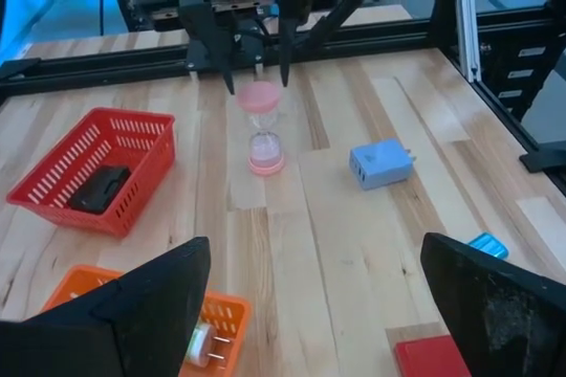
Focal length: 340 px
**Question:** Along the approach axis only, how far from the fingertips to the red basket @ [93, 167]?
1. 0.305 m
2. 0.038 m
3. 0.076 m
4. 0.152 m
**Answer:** 1.

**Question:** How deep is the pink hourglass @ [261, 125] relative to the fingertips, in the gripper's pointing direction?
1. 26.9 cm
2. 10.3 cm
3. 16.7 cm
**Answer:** 1.

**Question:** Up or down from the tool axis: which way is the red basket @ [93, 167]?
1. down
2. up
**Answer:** 1.

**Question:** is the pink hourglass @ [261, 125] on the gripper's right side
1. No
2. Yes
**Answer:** 1.

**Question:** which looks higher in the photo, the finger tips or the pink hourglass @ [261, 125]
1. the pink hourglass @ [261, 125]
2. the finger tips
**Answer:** 1.

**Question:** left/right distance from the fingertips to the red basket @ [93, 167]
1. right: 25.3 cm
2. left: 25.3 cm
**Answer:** 2.

